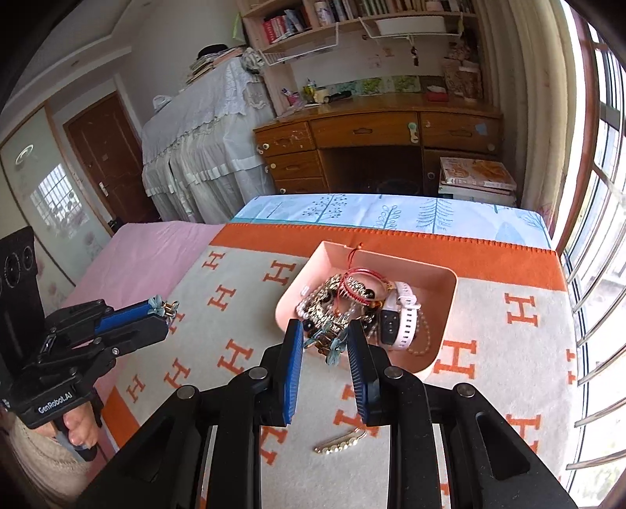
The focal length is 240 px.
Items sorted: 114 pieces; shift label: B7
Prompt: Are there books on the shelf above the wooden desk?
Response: Yes, there are books.

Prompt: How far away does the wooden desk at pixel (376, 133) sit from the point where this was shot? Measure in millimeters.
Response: Roughly 975mm

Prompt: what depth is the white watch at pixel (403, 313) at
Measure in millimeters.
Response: Roughly 226mm

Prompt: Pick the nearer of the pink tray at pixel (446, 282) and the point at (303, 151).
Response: The pink tray at pixel (446, 282)

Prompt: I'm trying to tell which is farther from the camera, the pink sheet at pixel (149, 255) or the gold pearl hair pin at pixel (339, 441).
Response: The pink sheet

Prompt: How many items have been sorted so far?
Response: 114 pieces

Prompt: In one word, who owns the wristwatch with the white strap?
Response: Unknown

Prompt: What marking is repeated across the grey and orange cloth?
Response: Orange letter H shapes are repeated across it.

